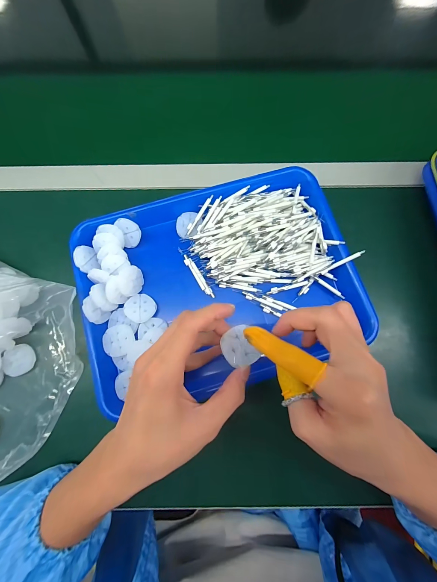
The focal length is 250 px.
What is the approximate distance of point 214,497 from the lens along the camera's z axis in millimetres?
293

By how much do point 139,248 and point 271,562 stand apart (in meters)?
0.425

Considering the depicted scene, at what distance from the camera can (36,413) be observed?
11.38 inches

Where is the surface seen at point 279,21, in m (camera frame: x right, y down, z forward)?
(0.252, -1.126, 1.022)

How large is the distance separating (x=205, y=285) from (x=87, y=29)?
1.322 m

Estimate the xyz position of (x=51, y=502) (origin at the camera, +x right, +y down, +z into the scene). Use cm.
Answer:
(-14.9, 18.9, 21.9)

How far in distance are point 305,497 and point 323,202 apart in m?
0.358

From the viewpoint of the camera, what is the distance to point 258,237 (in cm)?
31.0

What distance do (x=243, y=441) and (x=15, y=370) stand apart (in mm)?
294

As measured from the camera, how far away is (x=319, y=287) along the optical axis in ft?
1.027

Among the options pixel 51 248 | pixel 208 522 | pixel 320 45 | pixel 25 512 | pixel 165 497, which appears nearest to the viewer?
pixel 25 512

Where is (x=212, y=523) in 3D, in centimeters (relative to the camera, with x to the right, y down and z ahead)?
(-0.8, 33.2, 34.9)

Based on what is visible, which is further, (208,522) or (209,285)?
(208,522)

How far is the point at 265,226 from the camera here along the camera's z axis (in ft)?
0.992

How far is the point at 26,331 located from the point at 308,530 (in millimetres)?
431

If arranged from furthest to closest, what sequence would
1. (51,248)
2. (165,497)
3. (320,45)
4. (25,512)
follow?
1. (320,45)
2. (51,248)
3. (165,497)
4. (25,512)

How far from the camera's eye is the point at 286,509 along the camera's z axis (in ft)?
1.046

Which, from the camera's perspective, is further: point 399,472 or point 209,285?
point 209,285

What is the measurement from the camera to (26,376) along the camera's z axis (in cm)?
29.8

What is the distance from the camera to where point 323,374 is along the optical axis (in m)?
0.166

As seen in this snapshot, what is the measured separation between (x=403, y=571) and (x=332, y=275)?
0.329 metres

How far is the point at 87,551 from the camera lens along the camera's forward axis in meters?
0.229

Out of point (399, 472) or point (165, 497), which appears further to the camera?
point (165, 497)
